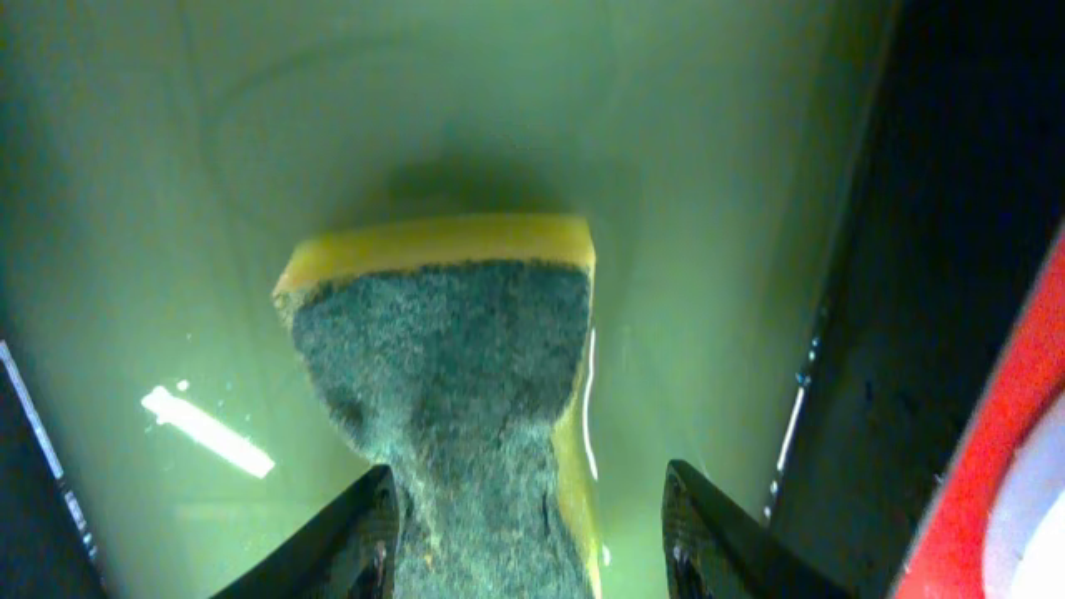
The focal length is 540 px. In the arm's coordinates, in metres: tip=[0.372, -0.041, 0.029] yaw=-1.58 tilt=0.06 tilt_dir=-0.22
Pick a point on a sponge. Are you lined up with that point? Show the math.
Sponge: pixel (435, 308)
Where the gripper would land: (531, 469)
Gap right in the image ≈ -0.015 m
Gap up in the image ≈ 0.033 m
Image right, in the arm's axes = (cos(yaw), sin(yaw)) = (cos(-1.58), sin(-1.58)) = (-0.009, -1.000)
Image up, in the arm's axes = (-sin(yaw), cos(yaw)) = (1.000, -0.009)
Move = gap right × image right + gap up × image up = -0.015 × (-0.009, -1.000) + 0.033 × (1.000, -0.009) = (0.033, 0.015) m
New position = tip + move = (0.372, -0.041) + (0.033, 0.015) = (0.405, -0.026) m
Length of the move = √(0.033² + 0.015²) = 0.036 m
Lined up (within 0.02 m)? 0.036 ≥ 0.02, so no
